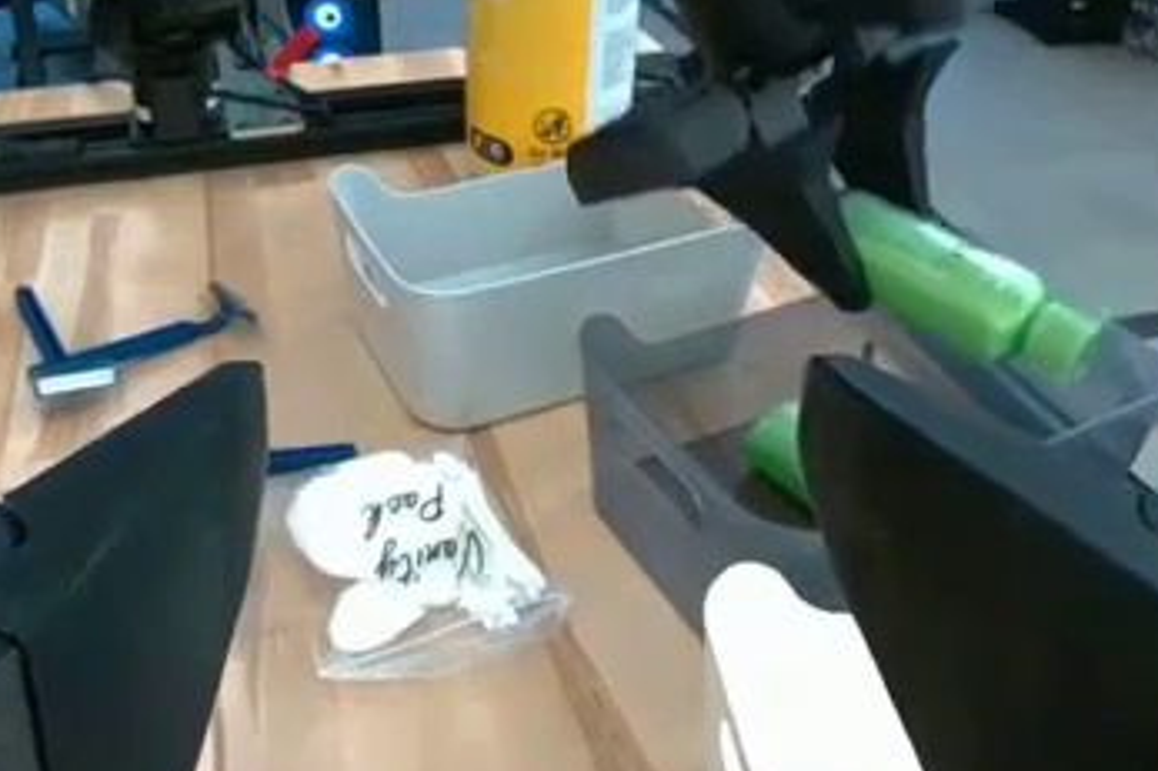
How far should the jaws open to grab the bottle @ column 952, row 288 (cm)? 3.2 centimeters.
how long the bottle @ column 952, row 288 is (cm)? 8.0 centimeters.
